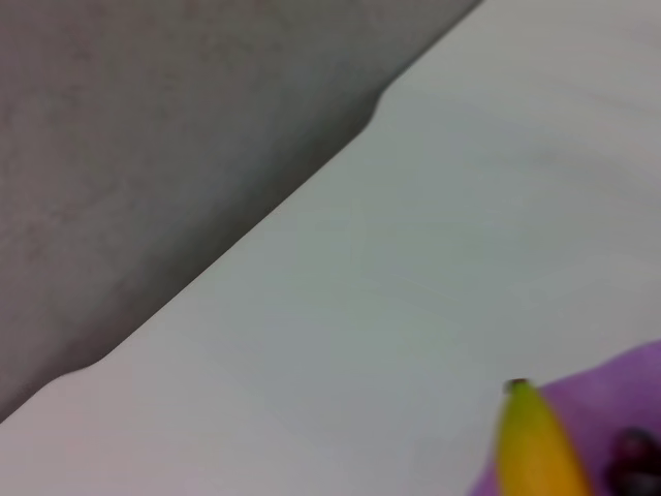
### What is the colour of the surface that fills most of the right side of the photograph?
The surface is white to pale grey.

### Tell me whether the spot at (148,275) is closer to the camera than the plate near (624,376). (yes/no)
No

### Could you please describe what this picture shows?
The picture shows a pale surface bordered diagonally by a darker grey area at the upper left, with a partly visible purple item at the lower right holding dark, round objects beside a yellow, banana-like object.

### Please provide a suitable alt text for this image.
A pale surface beside a mottled grey area, with a yellow object with a green tip and dark round items on something purple in the lower right corner.

